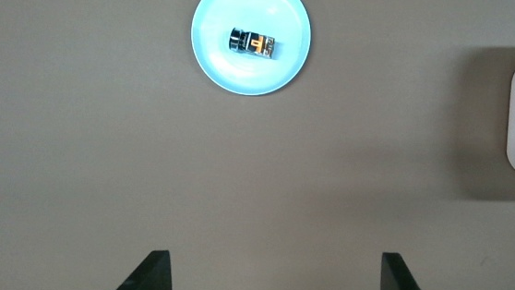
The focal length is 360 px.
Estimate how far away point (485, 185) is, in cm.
60.3
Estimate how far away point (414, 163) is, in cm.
59.7
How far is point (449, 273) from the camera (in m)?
0.62
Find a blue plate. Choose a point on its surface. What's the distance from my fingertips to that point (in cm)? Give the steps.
Where the fingertips would meet: pixel (275, 272), depth: about 16.4 cm
Blue plate: pixel (249, 3), depth: about 56.3 cm
Ahead = object depth - fingertip depth = 56.3 - 16.4 = 39.9 cm
Right of the fingertips: about -6.6 cm
Down from the fingertips: about -27.3 cm
Distance = sqrt(ahead^2 + right^2 + down^2) = sqrt(39.9^2 + (-6.6)^2 + (-27.3)^2) = 48.8 cm
